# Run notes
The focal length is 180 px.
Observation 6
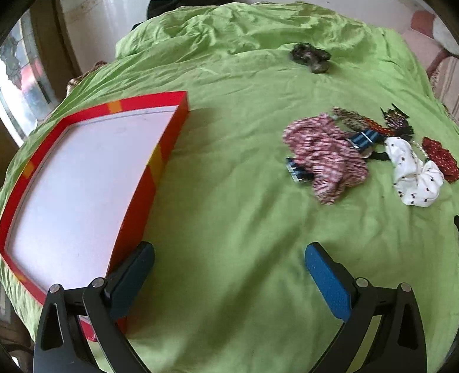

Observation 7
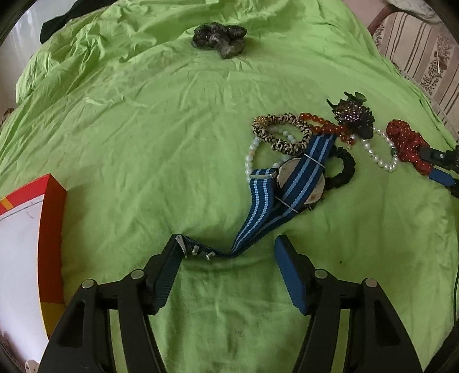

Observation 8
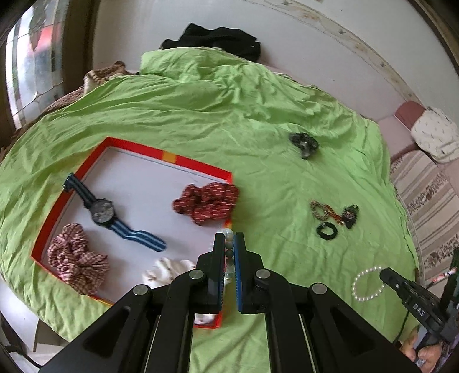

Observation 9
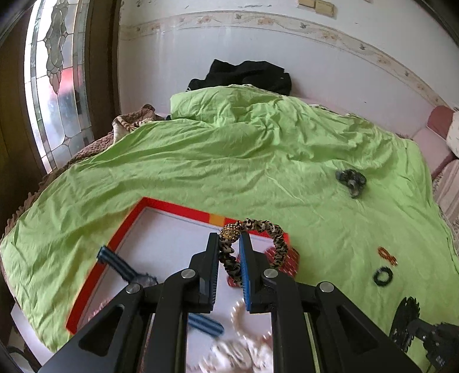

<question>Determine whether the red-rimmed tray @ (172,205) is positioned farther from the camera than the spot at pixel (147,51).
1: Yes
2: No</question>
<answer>2</answer>
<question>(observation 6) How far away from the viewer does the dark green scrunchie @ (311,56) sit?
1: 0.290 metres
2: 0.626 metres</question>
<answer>1</answer>
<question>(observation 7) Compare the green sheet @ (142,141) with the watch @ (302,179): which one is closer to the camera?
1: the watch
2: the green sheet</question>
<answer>1</answer>
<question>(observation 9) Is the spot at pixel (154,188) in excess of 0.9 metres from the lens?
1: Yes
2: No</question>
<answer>2</answer>
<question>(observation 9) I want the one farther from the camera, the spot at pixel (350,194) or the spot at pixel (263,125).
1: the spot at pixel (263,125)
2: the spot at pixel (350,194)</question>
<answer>1</answer>
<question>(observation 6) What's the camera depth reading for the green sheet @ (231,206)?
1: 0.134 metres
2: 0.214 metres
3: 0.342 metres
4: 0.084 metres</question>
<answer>1</answer>
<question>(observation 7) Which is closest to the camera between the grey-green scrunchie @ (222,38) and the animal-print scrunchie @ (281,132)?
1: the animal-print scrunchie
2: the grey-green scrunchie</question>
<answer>1</answer>
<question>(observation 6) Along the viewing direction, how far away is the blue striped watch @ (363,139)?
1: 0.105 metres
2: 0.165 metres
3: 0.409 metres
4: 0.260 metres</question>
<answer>2</answer>
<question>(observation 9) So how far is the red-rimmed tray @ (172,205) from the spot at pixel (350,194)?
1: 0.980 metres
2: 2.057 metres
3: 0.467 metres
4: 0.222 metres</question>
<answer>3</answer>
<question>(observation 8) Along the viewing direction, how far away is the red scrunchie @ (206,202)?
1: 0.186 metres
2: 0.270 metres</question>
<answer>2</answer>
